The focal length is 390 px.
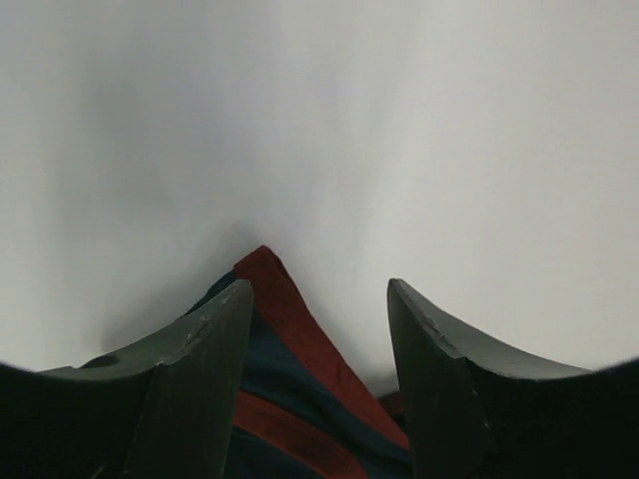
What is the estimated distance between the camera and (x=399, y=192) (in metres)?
0.202

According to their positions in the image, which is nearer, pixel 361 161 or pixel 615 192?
pixel 361 161

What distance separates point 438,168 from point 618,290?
16.2 centimetres

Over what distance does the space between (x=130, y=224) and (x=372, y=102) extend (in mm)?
128

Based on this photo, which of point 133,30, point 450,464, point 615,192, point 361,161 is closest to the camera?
point 450,464

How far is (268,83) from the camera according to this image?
172mm

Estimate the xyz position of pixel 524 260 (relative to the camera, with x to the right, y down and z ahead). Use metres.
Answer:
(0.125, 0.012, 0.231)

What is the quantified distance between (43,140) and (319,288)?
0.462ft

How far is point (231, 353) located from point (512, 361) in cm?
7.6

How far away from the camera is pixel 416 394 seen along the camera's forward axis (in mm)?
103

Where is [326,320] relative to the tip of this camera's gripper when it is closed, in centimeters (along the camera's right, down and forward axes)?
(0.6, 2.6, 6.2)

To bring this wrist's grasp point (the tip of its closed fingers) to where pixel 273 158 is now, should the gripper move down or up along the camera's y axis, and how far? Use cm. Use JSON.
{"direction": "up", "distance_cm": 5.7}

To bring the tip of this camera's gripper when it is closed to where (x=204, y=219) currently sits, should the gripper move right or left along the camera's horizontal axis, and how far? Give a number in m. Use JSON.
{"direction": "left", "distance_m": 0.052}

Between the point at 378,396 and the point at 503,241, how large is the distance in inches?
4.67

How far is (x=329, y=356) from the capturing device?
20.7cm

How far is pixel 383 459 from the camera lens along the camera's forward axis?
0.235 m

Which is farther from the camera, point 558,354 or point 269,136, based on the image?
point 558,354

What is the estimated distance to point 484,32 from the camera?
189 millimetres

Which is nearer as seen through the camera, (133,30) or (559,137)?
(133,30)

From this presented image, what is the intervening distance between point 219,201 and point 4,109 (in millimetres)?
90

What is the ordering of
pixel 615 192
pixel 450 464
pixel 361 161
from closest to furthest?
pixel 450 464
pixel 361 161
pixel 615 192

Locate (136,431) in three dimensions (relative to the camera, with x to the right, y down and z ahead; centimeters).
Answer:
(-2.8, 2.9, 5.7)

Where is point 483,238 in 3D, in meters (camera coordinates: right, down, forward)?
(0.095, -0.002, 0.220)

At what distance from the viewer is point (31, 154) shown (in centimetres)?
15.8

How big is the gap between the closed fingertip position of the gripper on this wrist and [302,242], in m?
0.051

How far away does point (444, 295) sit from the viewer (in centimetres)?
22.5

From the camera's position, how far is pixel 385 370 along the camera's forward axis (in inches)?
8.99
